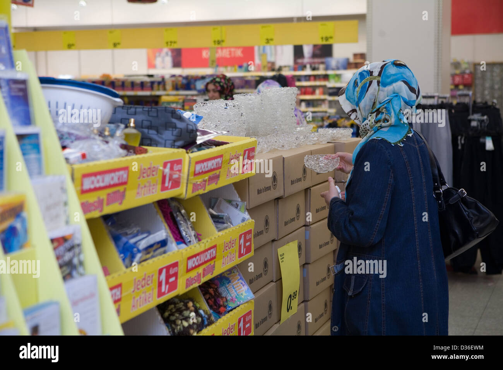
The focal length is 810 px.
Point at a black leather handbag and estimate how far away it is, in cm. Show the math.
Pixel: (457, 213)
Endpoints: (415, 130), (473, 245)
Span in the image = sqrt((473 - 415)**2 + (245 - 130)**2) = 129 px
Physical span ~ 50.4 cm
Depth = focal length * physical span / span in the image = 810 * 50.4 / 129 = 316.5 cm
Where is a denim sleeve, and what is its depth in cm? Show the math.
Pixel: (364, 198)
Endpoints: (350, 244), (381, 140)
Span in the image = sqrt((381 - 350)**2 + (244 - 140)**2) = 109 px
Physical span ~ 40.1 cm
Depth = focal length * physical span / span in the image = 810 * 40.1 / 109 = 298.0 cm
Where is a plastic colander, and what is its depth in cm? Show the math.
Pixel: (78, 98)
Endpoints: (43, 91), (122, 104)
Span in the image = sqrt((122 - 43)**2 + (104 - 91)**2) = 80 px
Physical span ~ 25.7 cm
Depth = focal length * physical span / span in the image = 810 * 25.7 / 80 = 260.2 cm
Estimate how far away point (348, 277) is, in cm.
310.8
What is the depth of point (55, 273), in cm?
217.2
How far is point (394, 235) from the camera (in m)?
3.01
